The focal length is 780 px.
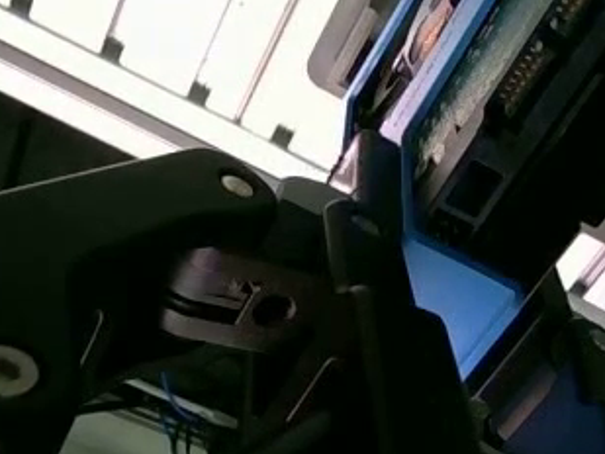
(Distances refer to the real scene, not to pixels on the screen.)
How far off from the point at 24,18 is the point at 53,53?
0.018 meters

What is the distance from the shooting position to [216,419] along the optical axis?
3.849 feet

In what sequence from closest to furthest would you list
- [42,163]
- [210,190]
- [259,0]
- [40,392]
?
[40,392], [210,190], [259,0], [42,163]

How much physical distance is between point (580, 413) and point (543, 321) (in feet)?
0.082

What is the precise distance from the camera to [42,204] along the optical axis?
0.306 ft

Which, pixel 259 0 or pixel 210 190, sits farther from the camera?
pixel 259 0

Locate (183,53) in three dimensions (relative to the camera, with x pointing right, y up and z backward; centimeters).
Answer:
(-4.9, 7.2, -33.6)

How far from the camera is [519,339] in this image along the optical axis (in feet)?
0.416

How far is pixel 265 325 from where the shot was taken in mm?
110

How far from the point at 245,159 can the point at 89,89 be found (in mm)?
74

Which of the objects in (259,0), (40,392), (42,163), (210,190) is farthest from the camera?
(42,163)

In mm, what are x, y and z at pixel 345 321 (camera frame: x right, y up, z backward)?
(5, -12, -94)

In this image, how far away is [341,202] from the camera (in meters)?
0.120

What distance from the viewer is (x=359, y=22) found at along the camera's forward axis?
30.8 cm

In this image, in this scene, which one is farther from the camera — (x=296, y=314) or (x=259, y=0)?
(x=259, y=0)

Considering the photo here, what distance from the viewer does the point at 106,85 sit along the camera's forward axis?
348mm

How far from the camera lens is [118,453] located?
1.378 meters

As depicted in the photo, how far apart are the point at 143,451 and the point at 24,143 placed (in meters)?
0.556

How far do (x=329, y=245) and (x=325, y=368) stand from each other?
22 mm

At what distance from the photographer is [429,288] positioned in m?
0.129

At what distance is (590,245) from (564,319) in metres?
0.243

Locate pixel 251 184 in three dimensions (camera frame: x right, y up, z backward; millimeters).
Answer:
(-7, 6, -114)
